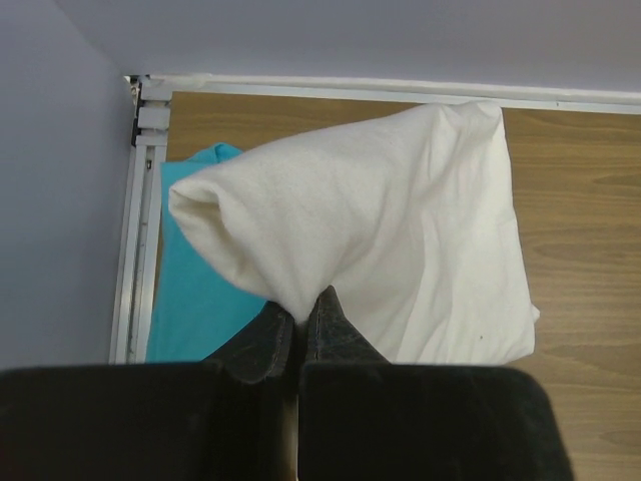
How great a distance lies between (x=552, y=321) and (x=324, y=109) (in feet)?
0.956

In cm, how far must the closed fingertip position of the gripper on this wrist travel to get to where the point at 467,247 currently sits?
15.4

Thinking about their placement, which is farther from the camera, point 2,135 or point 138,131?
point 138,131

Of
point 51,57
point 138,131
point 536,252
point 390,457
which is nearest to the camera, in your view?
point 390,457

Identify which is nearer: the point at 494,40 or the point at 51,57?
the point at 51,57

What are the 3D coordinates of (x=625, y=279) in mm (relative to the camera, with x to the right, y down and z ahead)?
(284, 31, 364)

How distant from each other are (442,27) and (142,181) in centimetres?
30.6

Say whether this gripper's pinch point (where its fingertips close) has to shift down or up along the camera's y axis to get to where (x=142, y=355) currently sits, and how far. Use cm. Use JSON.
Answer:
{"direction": "down", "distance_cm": 8.6}

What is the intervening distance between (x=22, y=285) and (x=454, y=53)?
389 millimetres

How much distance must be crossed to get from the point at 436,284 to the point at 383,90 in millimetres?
225

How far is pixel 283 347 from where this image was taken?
0.278 ft

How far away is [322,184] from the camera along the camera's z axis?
13.2cm

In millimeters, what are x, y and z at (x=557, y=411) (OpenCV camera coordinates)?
(210, 148, 348)

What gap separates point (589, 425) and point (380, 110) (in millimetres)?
346

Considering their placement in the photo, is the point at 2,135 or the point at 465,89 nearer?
the point at 2,135

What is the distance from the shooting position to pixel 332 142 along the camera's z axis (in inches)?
5.88

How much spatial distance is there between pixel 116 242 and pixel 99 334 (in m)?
0.090

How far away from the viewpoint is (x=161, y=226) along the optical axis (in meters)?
0.344

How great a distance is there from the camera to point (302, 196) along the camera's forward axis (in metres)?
0.124

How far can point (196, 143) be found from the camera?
1.215 feet

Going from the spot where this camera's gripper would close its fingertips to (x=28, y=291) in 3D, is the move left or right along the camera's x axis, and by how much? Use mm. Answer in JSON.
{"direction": "left", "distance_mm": 205}

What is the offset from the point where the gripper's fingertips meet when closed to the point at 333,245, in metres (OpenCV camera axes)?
(0.009, -0.017, -0.021)

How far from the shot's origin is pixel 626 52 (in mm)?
332

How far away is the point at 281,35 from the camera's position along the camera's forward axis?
32.9 cm

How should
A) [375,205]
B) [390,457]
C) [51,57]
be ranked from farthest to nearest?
[51,57] → [375,205] → [390,457]

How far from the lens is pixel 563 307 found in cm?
36.0

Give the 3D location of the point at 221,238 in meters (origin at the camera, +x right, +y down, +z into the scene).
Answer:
(-0.029, -0.002, 0.112)
